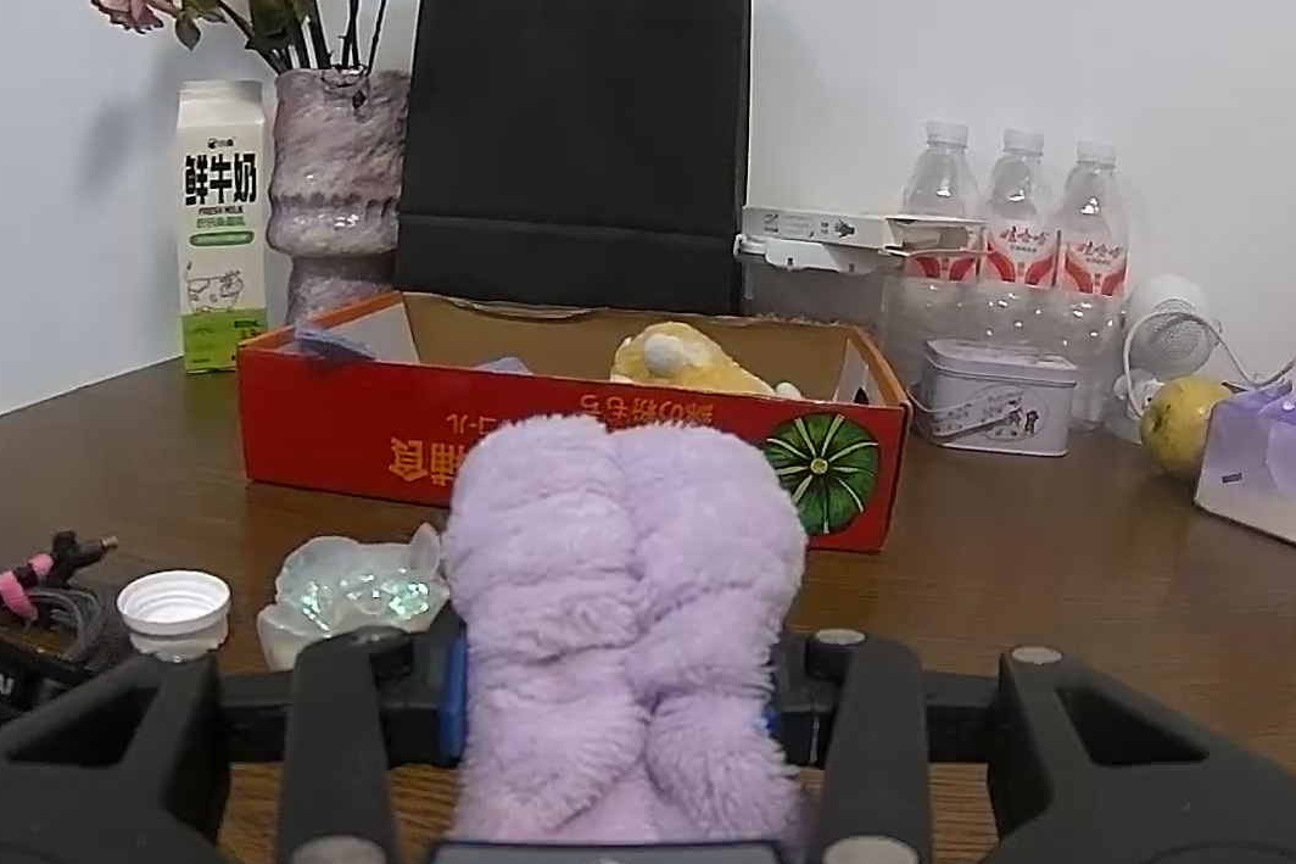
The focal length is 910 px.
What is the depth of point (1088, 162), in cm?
63.0
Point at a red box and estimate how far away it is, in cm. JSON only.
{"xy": [331, 423], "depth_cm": 43.7}
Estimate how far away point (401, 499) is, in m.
0.441
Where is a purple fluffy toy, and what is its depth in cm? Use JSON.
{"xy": [618, 600], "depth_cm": 10.8}
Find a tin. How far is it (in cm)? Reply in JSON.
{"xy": [1001, 411], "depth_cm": 58.1}
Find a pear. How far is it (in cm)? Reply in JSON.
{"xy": [1178, 423], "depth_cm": 51.2}
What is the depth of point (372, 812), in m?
0.063
